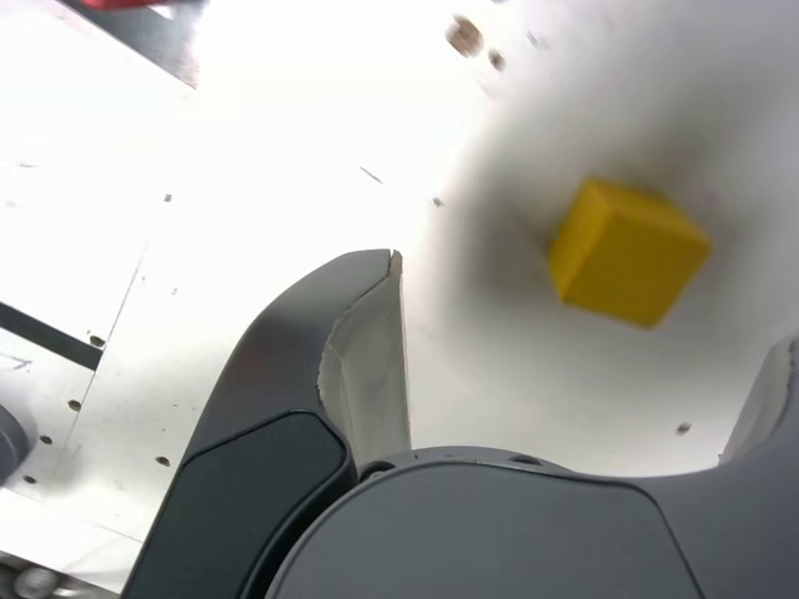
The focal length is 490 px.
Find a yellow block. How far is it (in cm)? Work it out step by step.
Position in the image: (626, 252)
Edges: (562, 224), (685, 286)
Size in the image = √((685 − 562)² + (286 − 224)²) = 138 px
Actual size ≈ 5.3 cm
Depth = focal length × actual size / size in the image = 490 × 5.3 / 138 = 18.8 cm
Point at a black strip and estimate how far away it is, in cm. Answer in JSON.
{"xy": [18, 323], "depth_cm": 27.7}
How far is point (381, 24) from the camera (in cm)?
17.7
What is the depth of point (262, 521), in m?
0.06
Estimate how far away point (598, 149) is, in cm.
19.4
